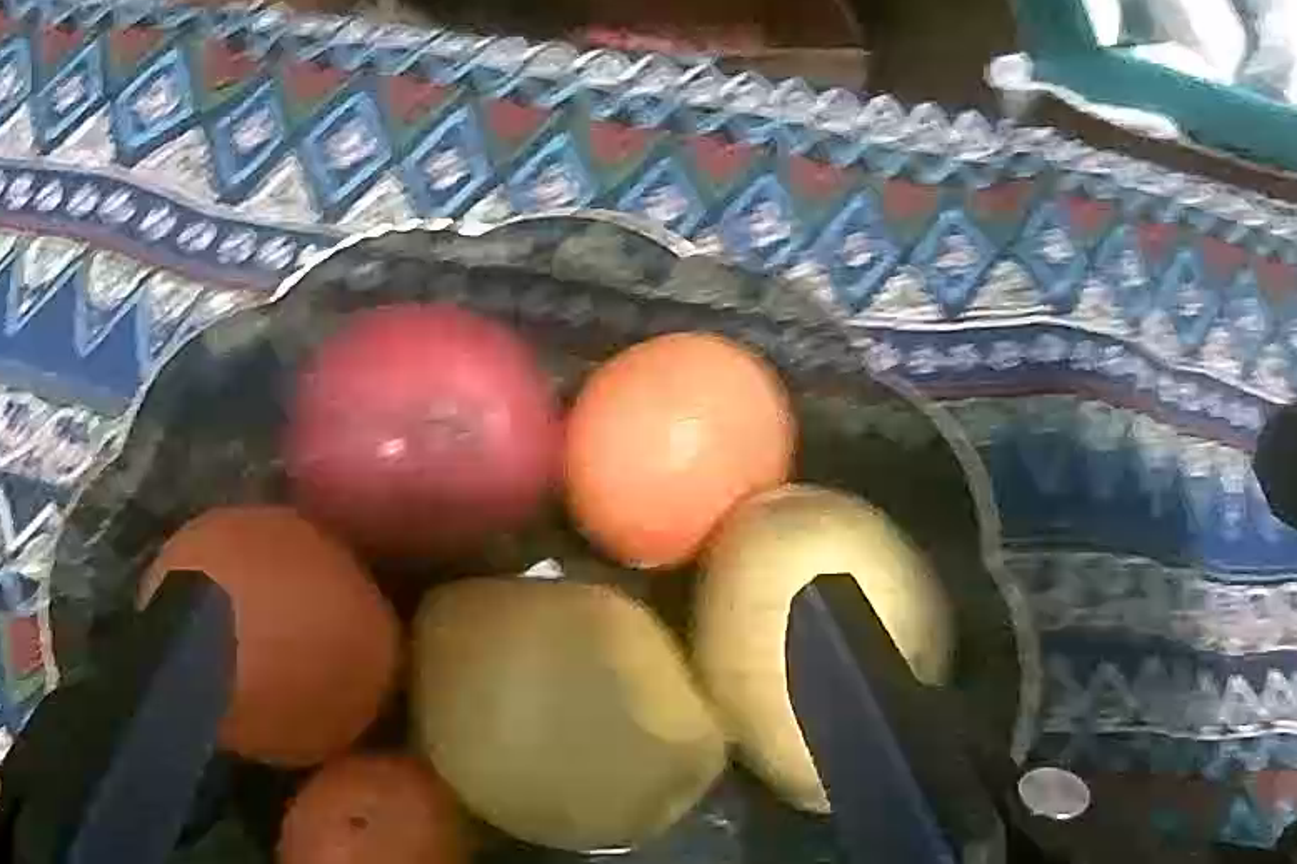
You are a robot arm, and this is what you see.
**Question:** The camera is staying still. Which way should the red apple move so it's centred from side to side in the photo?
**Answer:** right

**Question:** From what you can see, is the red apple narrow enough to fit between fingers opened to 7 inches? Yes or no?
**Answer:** yes

